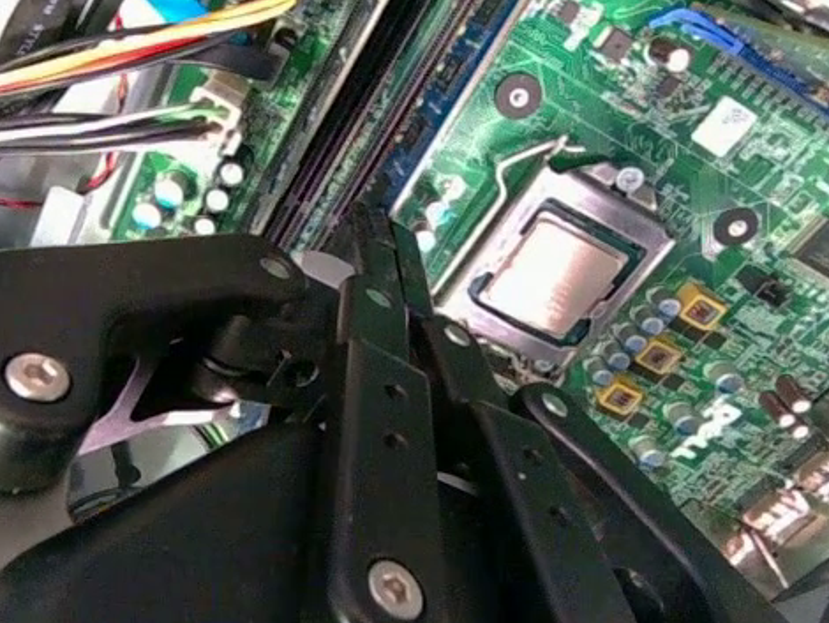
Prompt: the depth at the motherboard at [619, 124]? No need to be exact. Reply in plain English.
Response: The distance from the camera to the motherboard at [619, 124] is 7 in.

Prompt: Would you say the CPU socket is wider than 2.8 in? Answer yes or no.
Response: No

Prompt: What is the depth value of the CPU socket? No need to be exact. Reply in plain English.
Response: The distance from the camera to the CPU socket comes out to 8 in.

